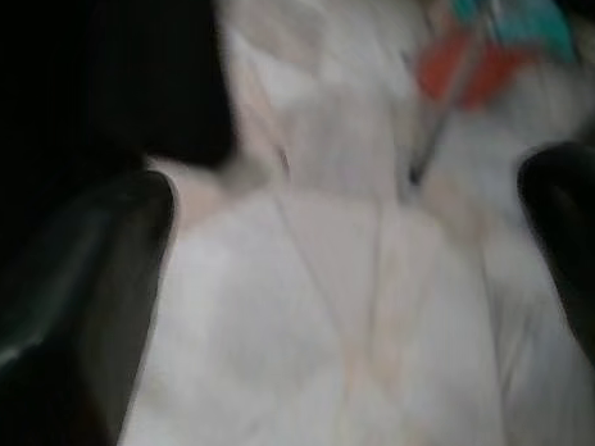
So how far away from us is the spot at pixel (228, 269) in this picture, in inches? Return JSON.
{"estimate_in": 33.5}

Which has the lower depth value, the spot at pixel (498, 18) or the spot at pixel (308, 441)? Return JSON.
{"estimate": "spot at pixel (308, 441)"}

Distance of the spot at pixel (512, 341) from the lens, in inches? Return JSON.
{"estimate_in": 38.5}

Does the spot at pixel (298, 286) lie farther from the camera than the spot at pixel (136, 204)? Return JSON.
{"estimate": true}

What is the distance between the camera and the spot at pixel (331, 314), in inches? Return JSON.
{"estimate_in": 34.4}

